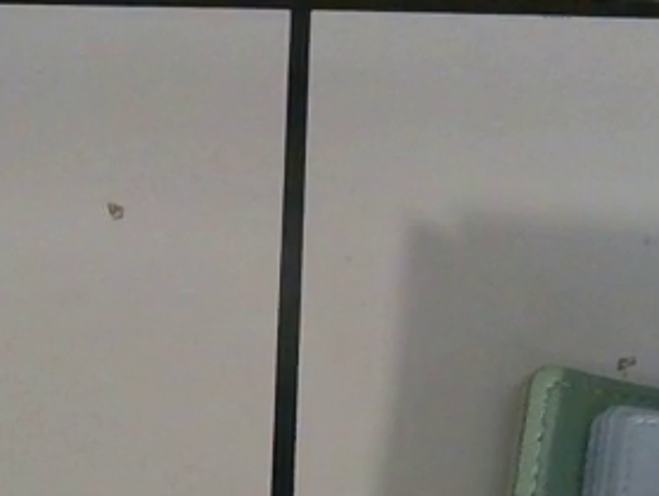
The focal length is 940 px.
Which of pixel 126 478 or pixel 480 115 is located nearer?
pixel 126 478

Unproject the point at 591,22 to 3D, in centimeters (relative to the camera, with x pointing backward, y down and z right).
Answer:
(-18.7, -4.2, 4.9)

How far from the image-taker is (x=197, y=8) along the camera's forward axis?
184 millimetres

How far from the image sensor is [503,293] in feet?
0.555

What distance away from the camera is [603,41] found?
0.186 meters

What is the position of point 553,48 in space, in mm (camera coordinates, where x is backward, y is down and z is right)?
(-185, -37, 42)

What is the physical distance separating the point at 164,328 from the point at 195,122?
4.0 cm

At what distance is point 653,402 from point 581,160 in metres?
0.045

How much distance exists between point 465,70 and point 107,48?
0.068 metres

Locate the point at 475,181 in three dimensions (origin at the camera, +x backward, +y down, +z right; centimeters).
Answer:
(-17.6, -1.2, 2.6)

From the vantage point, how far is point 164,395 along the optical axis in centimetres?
16.0

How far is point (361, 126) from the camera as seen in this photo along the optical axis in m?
0.178

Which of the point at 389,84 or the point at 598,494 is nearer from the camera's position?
the point at 598,494

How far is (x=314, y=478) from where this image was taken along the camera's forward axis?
0.157 meters

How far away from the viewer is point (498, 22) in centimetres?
18.6

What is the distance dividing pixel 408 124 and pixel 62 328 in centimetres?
7.3

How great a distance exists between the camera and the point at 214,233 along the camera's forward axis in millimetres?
170

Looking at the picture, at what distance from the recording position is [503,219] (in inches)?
6.83

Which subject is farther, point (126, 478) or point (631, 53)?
point (631, 53)
